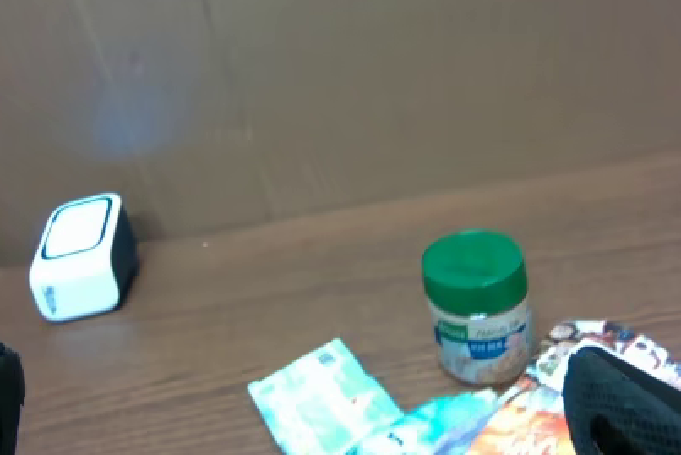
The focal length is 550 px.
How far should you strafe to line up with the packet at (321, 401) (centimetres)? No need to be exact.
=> right: 1 centimeter
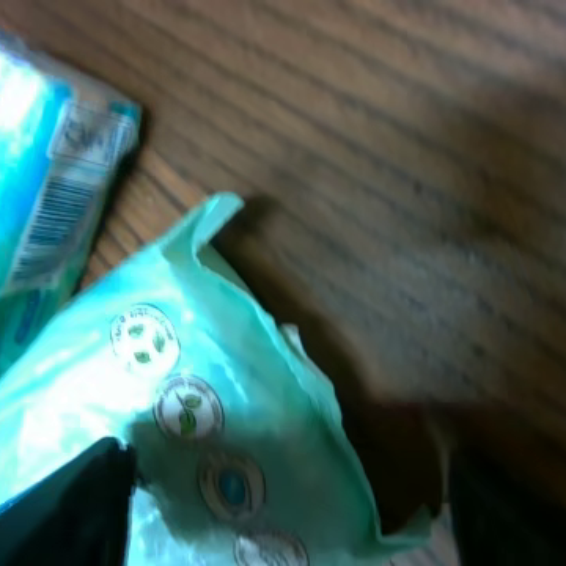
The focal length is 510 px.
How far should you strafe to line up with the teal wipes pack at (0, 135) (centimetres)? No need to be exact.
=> left: 6 centimeters
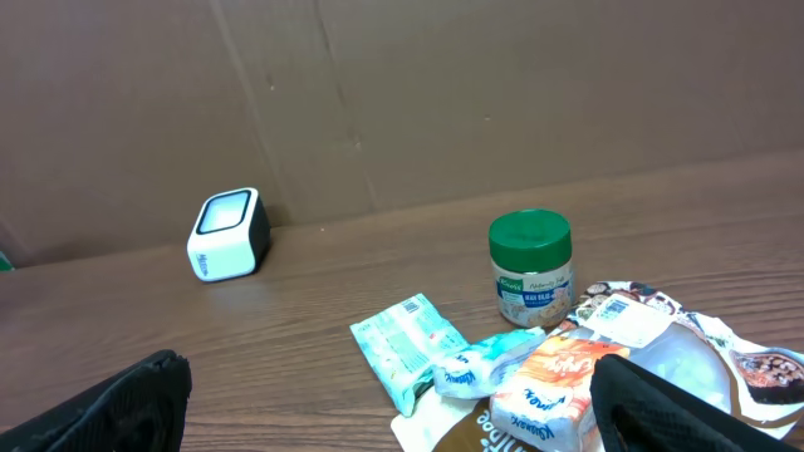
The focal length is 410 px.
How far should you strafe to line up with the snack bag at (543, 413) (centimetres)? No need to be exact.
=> right: 7 centimeters
